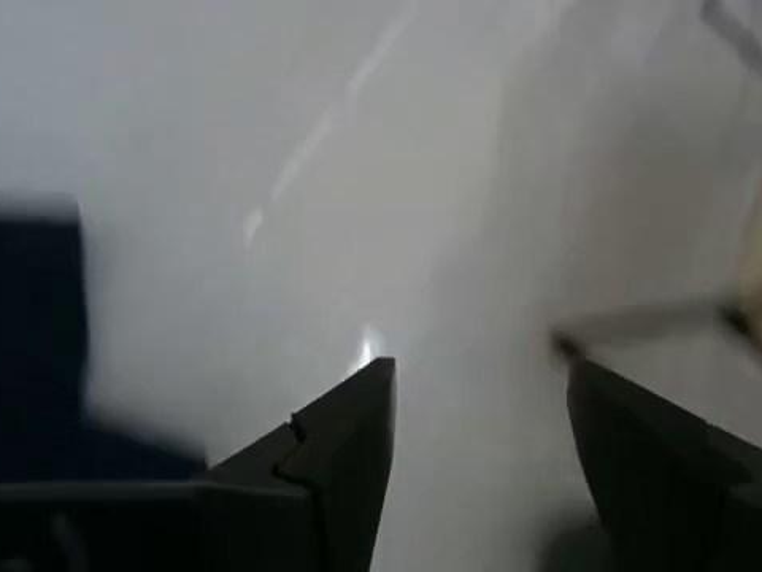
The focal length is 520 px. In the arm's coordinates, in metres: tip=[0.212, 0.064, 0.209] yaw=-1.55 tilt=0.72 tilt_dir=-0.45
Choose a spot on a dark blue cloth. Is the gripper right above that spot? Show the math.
Dark blue cloth: pixel (5, 318)
Going straight down, the gripper lands at: (322, 419)
Error right in the image ≈ -0.154 m
Error up in the image ≈ 0.042 m
Image right, in the arm's axes = (cos(yaw), sin(yaw)) = (cos(-1.55), sin(-1.55)) = (0.021, -1.000)
Image up, in the arm's axes = (-sin(yaw), cos(yaw)) = (1.000, 0.021)
Move = error right × image right + error up × image up = -0.154 × (0.021, -1.000) + 0.042 × (1.000, 0.021) = (0.039, 0.155) m
Goal = tip + move = (0.212, 0.064) + (0.039, 0.155) = (0.251, 0.219) m
Distance to move = √(0.039² + 0.155²) = 0.160 m
Lined up (within 0.02 m)? 0.160 ≥ 0.02, so no
